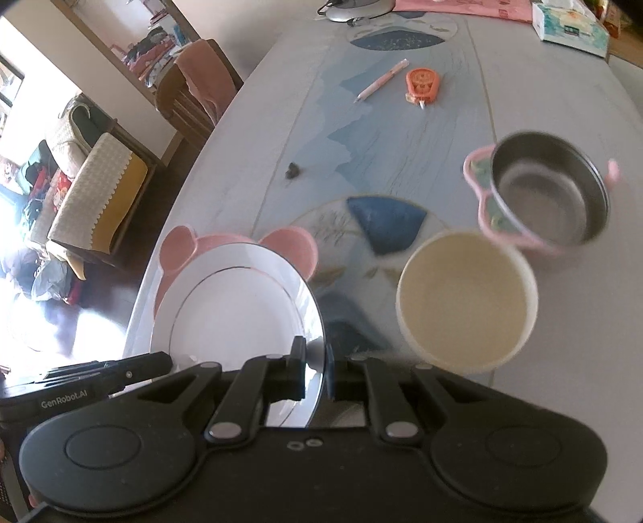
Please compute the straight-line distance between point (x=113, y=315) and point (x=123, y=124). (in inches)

About 49 in

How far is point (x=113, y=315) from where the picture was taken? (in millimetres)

About 1601 mm

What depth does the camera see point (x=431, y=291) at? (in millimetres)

About 229 mm

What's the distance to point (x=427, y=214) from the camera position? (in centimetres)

About 29 cm

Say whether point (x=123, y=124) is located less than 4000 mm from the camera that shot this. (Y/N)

Y

